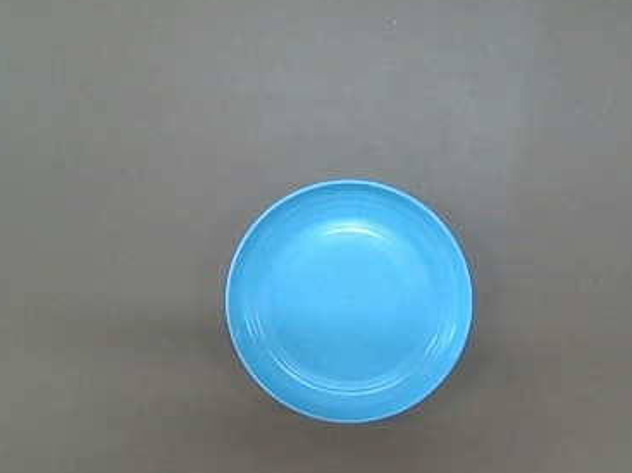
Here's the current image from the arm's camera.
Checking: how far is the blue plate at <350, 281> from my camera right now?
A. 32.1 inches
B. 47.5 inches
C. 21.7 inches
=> C.
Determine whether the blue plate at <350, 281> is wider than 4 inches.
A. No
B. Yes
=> B.
